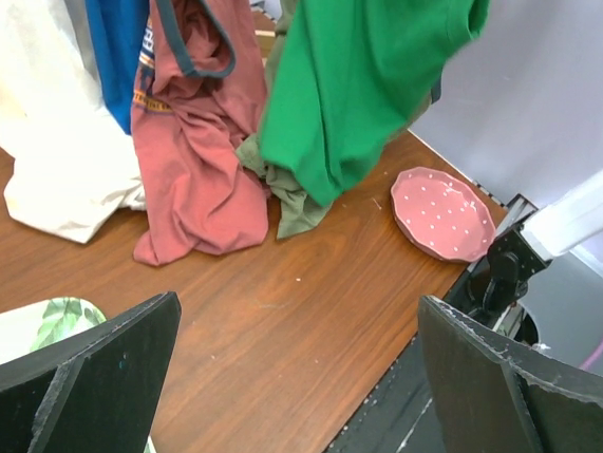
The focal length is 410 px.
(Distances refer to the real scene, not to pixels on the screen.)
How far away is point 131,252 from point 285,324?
0.207m

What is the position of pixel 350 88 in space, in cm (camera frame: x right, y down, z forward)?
(6.3, -17.7, 52.8)

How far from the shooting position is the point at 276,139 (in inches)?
20.10

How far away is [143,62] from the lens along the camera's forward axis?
1.648 feet

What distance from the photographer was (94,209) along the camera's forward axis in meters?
0.484

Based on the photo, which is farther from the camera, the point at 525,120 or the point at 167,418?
the point at 525,120

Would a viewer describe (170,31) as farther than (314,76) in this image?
No

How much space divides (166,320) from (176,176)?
41.6cm

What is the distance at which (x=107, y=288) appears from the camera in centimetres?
47.3

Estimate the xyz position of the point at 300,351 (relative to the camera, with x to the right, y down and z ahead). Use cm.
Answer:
(-0.1, 15.0, 49.3)

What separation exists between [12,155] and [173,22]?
252 mm

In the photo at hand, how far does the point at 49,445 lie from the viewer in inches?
3.06

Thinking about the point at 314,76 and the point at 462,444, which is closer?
the point at 462,444

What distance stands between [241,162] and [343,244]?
19.0 cm

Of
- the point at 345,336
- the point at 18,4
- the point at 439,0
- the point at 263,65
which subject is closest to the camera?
the point at 18,4

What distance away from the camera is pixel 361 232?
2.079 feet

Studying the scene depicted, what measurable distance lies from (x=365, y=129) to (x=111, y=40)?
32.6cm

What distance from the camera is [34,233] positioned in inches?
19.17

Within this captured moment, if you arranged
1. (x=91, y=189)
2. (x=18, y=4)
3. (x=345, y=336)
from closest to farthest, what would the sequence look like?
(x=18, y=4) < (x=91, y=189) < (x=345, y=336)

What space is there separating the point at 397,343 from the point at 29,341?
41.8cm

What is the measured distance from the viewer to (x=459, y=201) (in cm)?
73.3

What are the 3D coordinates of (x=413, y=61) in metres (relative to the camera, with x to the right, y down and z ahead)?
(0.134, -0.196, 0.487)

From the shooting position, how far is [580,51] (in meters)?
0.632
